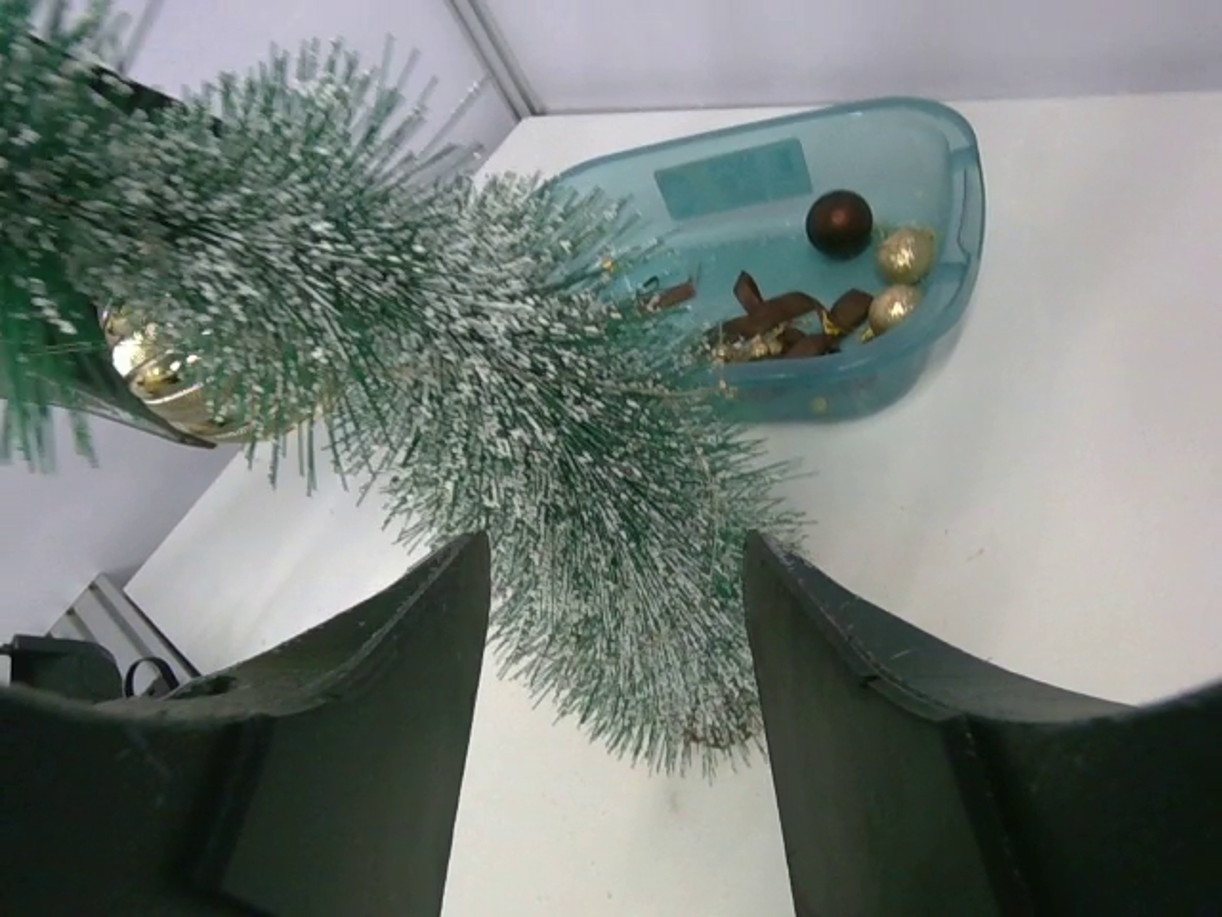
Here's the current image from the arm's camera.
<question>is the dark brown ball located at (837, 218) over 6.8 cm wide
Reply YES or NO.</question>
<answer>NO.</answer>
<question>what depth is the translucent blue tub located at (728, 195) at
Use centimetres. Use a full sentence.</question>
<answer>The distance between the lens and the translucent blue tub located at (728, 195) is 60.5 cm.</answer>
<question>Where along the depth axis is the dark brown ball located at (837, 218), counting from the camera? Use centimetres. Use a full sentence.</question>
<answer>In camera coordinates, the dark brown ball located at (837, 218) has a depth of 53.4 cm.</answer>
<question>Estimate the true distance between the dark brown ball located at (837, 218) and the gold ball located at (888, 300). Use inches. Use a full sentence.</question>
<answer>The real-world distance between the dark brown ball located at (837, 218) and the gold ball located at (888, 300) is approximately 3.7 in.</answer>
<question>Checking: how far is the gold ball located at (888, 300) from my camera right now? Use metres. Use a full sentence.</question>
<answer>From where the picture was taken, the gold ball located at (888, 300) is about 0.477 m away.</answer>
